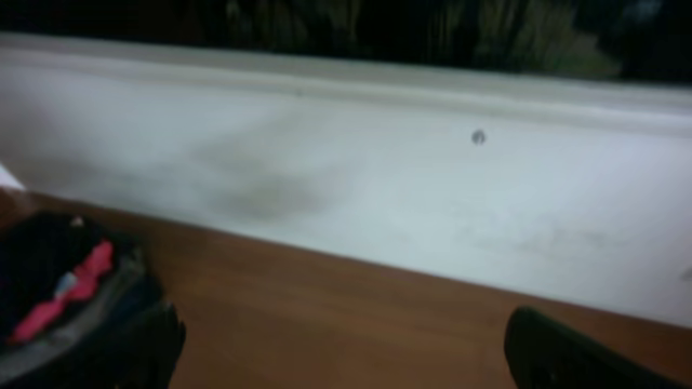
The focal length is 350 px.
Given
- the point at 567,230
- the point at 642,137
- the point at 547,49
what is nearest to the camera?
the point at 642,137

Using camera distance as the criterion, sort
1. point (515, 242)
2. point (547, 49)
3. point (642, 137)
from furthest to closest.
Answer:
1. point (515, 242)
2. point (547, 49)
3. point (642, 137)

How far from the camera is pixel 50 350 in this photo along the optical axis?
1.772 feet

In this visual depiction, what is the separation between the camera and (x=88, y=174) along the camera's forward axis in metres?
0.76

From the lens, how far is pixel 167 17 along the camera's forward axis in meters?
0.54

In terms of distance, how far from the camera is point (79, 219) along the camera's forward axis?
25.61 inches

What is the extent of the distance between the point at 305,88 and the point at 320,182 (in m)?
0.17

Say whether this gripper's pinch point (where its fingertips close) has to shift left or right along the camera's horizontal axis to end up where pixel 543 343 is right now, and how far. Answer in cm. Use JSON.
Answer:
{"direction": "right", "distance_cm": 4.5}

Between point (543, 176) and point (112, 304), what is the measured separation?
0.72 m

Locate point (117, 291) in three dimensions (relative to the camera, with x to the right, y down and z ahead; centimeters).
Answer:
(-40.6, 17.6, 62.6)

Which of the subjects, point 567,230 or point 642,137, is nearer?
point 642,137

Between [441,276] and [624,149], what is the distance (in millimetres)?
375

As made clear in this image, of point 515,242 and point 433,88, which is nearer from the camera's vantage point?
point 433,88

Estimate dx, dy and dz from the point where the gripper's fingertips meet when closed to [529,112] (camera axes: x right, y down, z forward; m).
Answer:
(0.216, -0.128, 0.309)

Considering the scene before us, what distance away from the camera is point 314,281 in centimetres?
68.3

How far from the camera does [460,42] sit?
1.542 ft

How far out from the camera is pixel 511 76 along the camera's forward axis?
42.9cm

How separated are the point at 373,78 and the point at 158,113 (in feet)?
1.19

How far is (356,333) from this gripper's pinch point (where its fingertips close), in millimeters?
557

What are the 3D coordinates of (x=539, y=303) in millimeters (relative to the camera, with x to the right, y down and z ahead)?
(359, 201, 637)

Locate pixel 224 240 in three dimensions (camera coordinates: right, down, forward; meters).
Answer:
(-0.257, 0.102, 0.760)

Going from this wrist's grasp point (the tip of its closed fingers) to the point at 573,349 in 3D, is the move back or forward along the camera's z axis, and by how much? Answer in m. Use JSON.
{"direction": "back", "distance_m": 0.026}

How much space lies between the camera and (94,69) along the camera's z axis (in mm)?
535

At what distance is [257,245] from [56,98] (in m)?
0.44

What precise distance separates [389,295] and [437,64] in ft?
1.35

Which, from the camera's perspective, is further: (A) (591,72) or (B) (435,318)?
(B) (435,318)

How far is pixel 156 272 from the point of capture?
707mm
